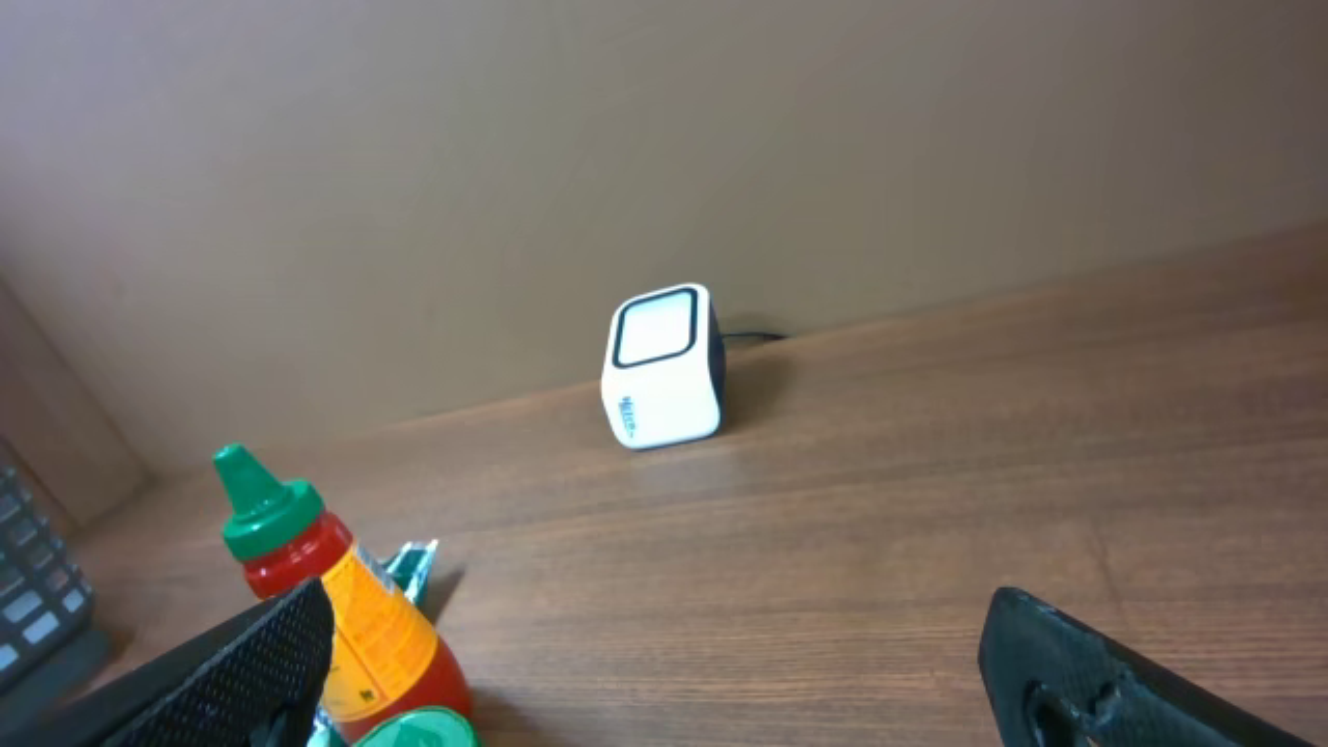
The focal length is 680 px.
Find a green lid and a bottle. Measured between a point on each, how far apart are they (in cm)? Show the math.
Green lid: pixel (279, 507), depth ≈ 28.5 cm
Bottle: pixel (395, 675), depth ≈ 30.9 cm
Offset in the image plane ≈ 9.2 cm
Depth offset = 30.9 − 28.5 = 2.4 cm
Total distance = √(offset in the image plane² + depth offset²) = √(9.2² + 2.4²) = 9.5 cm
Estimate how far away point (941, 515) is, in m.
0.365
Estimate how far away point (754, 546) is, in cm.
39.6
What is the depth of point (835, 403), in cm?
50.6
